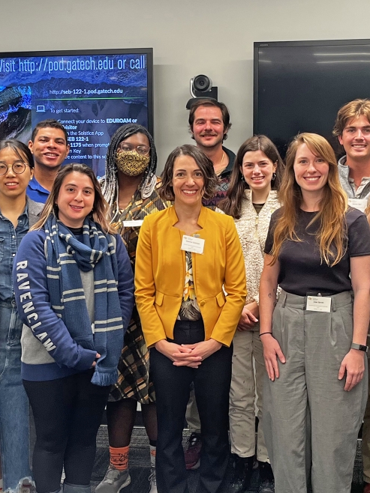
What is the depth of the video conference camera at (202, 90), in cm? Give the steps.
Opposite edges: (207, 76), (187, 109)
Actual size ≈ 23.4 cm
Size in the image = √((207 - 187)² + (109 - 76)²) = 39 px
Focal length ≈ 570 px
Distance = focal length × actual size / size in the image = 570 × 23.4 / 39 = 342.0 cm
